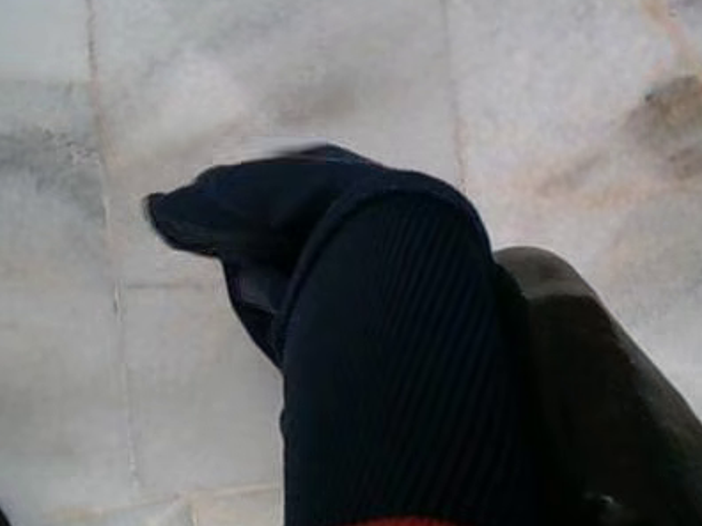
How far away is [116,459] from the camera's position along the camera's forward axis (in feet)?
2.055

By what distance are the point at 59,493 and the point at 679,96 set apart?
0.678m

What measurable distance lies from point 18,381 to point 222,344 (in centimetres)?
18.1

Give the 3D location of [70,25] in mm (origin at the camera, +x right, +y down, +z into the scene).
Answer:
(-257, -217, 676)

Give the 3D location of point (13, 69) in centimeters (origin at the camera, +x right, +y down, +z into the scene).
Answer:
(-30.6, -17.5, 67.0)

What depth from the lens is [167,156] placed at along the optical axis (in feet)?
2.170

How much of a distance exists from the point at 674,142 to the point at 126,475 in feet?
1.937

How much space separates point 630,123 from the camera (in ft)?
2.212

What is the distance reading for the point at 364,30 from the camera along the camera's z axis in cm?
68.3

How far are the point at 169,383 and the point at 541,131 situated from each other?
41.3 cm

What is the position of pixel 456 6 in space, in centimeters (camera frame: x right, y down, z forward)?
(10.2, -24.4, 68.8)

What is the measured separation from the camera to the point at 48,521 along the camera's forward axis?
62.0 centimetres

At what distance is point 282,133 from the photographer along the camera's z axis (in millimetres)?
668

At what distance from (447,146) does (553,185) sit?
4.18 inches

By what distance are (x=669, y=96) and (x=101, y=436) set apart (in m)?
0.612

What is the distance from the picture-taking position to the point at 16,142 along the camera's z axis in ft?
2.169

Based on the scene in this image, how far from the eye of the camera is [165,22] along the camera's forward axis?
0.679 metres

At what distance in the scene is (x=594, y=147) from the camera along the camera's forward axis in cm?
67.1
